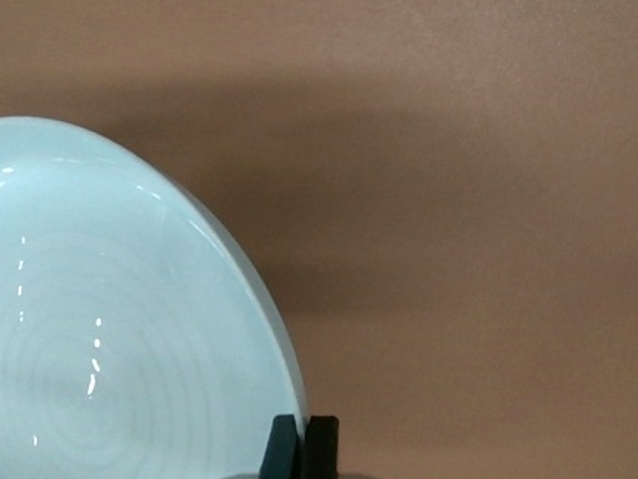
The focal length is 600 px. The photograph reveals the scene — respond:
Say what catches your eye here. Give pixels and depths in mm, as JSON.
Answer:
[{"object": "plate", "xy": [65, 352], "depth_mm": 183}]

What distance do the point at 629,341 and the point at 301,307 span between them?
173 mm

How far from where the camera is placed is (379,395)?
12.61 inches

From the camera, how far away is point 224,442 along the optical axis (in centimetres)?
17.7

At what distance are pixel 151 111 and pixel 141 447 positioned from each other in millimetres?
164

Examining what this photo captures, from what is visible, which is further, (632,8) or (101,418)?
(632,8)

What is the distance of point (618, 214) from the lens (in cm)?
28.6

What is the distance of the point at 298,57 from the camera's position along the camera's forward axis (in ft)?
0.907

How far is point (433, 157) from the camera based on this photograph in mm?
285

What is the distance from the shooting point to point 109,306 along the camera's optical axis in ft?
0.576

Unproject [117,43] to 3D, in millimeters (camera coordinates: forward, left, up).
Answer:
(280, 94, 92)

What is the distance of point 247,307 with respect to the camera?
0.166m

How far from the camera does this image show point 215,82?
11.10 inches

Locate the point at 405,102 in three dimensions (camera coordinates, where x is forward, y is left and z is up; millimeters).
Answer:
(279, -41, 65)

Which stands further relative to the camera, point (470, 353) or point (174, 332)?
point (470, 353)

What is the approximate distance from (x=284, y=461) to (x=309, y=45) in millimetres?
198

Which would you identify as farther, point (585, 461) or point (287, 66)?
point (585, 461)

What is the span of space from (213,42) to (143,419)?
6.88 inches
